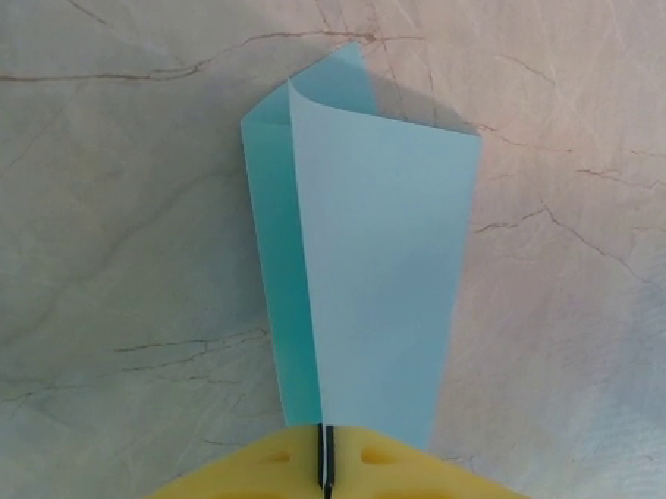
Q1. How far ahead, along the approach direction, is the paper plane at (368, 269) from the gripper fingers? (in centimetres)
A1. 4.3

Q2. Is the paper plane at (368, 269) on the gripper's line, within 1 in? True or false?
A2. true

